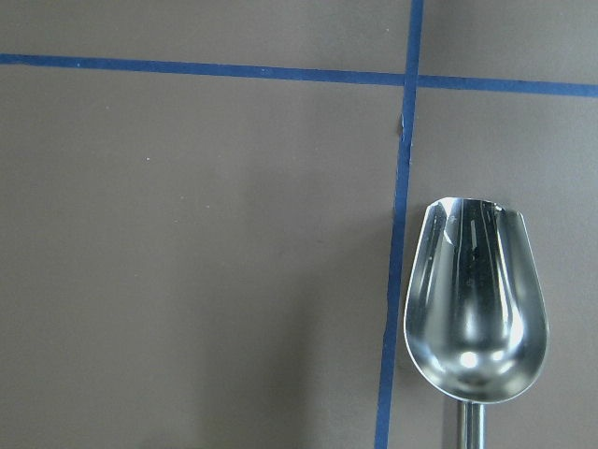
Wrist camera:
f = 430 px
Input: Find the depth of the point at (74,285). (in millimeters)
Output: Approximately 365 millimeters
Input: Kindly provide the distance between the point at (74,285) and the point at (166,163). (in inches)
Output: Approximately 5.1 inches
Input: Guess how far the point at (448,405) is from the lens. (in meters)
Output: Approximately 0.336 meters
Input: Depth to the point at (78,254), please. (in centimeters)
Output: Approximately 36.7 centimeters
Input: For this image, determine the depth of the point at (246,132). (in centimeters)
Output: Approximately 36.3 centimeters
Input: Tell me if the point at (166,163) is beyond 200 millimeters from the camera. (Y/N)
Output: Y
